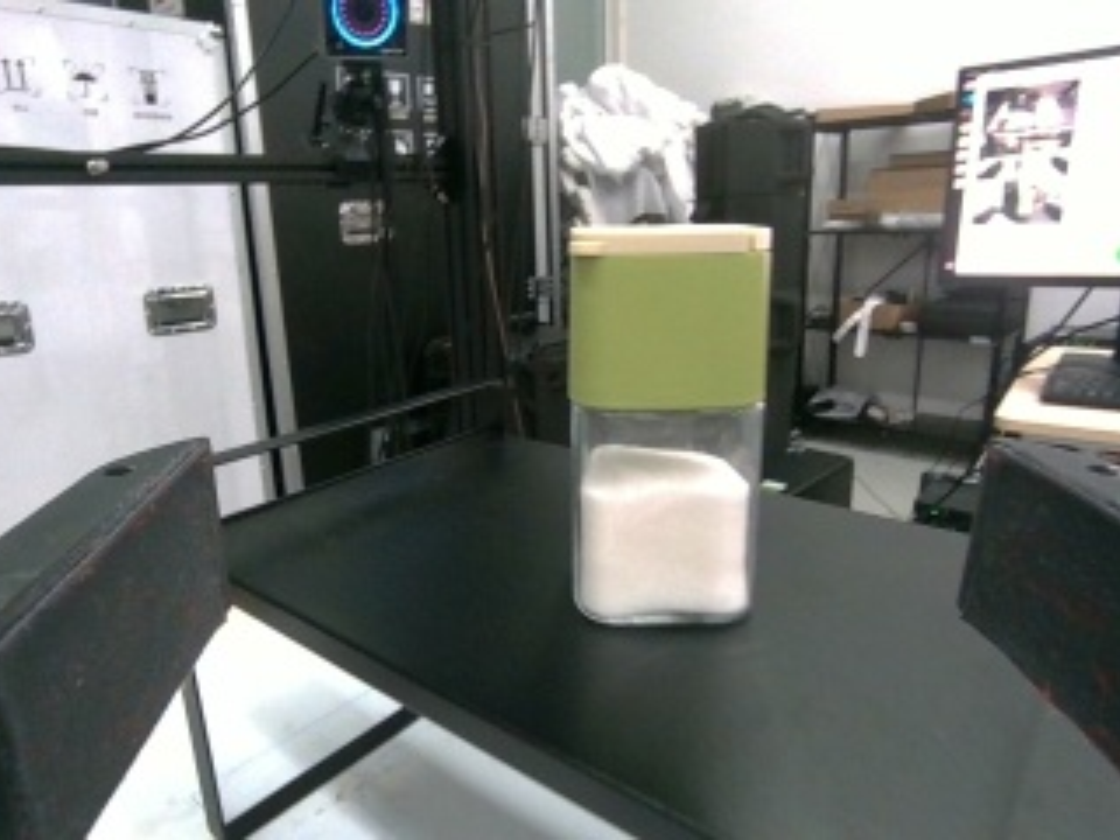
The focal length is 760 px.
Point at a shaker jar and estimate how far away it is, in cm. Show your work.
Pixel: (666, 446)
Endpoints: (668, 225), (668, 624)
Apparent span = 624 − 225 = 399 px
Real span ≈ 12.5 cm
Distance = focal length × real span ÷ apparent span = 760 × 12.5 ÷ 399 = 23.8 cm
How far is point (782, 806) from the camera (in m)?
0.170
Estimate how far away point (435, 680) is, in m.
0.224
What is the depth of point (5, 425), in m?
1.525
